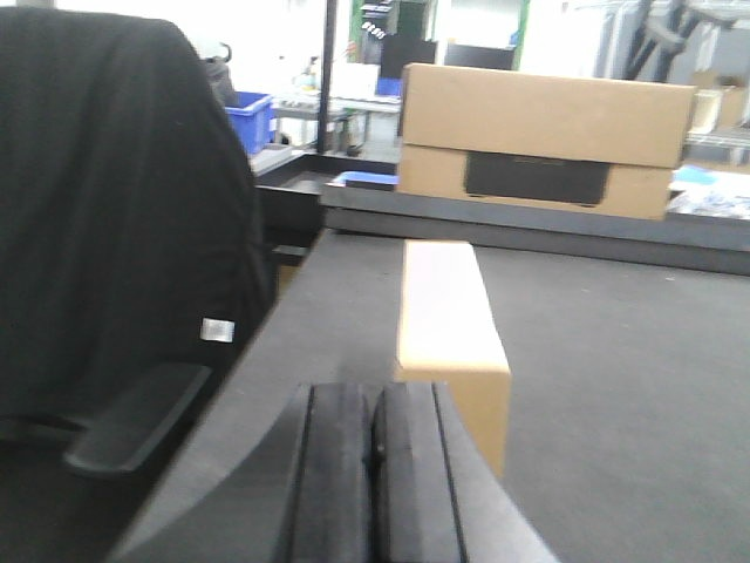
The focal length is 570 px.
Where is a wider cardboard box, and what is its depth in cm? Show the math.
Position in the image: (592, 146)
Endpoints: (403, 128), (679, 153)
Span in the image = √((679 - 403)² + (153 - 128)²) = 277 px
True span ≈ 46.1 cm
Distance = focal length × true span / span in the image = 570 × 46.1 / 277 = 94.9 cm
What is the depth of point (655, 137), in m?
0.96
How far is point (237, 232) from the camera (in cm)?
89.1
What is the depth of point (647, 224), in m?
0.97
